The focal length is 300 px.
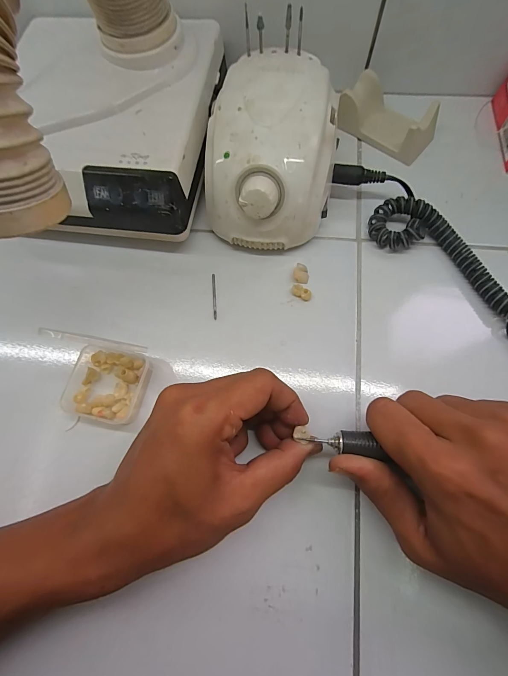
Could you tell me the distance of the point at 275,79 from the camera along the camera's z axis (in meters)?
0.230

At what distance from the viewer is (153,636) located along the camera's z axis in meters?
0.187

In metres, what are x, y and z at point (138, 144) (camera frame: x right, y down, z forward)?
(-0.089, -0.150, 0.235)

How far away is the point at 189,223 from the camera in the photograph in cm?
26.4

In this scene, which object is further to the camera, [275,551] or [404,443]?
[275,551]

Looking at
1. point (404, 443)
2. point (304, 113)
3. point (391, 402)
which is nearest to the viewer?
point (404, 443)

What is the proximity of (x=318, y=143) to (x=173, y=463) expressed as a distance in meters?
0.238

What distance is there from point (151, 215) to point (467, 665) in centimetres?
35.5

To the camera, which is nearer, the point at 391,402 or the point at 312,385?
the point at 391,402

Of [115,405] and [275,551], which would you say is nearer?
[275,551]

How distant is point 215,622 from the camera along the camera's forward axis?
0.193m

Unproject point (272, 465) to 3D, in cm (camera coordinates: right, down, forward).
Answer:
(1.2, 7.7, 18.4)

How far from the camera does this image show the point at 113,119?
242 millimetres

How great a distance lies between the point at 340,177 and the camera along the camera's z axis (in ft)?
0.884

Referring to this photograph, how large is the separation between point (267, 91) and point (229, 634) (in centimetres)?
37.5

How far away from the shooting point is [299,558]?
203 millimetres

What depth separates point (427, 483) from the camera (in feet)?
0.513

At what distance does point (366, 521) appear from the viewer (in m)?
0.208

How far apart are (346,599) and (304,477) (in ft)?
0.250

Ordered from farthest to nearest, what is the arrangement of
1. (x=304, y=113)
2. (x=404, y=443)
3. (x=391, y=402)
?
(x=304, y=113)
(x=391, y=402)
(x=404, y=443)

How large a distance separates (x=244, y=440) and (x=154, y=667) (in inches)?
5.69

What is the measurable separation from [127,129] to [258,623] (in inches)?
14.37

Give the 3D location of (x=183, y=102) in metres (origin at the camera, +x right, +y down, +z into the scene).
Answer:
(-0.059, -0.195, 0.252)
